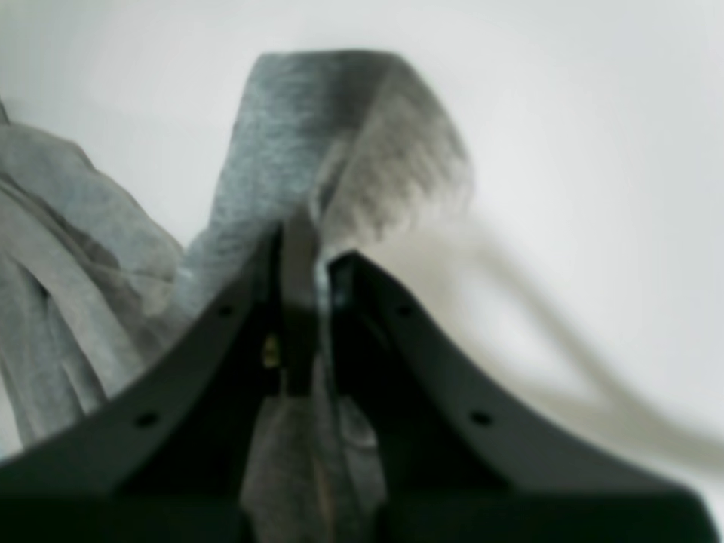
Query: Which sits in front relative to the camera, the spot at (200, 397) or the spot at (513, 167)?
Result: Going with the spot at (200, 397).
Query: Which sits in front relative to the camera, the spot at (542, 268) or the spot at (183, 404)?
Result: Going with the spot at (183, 404).
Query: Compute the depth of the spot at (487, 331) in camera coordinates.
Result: Estimated at 13.2 cm.
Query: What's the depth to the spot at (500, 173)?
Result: The camera is 13.1 cm from the spot at (500, 173).
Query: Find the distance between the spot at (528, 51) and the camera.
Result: I'd say 12.7 cm.
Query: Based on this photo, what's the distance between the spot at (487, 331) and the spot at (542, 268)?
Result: Straight line: 2.4 cm.
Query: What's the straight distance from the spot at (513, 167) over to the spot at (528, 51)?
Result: roughly 3.3 cm
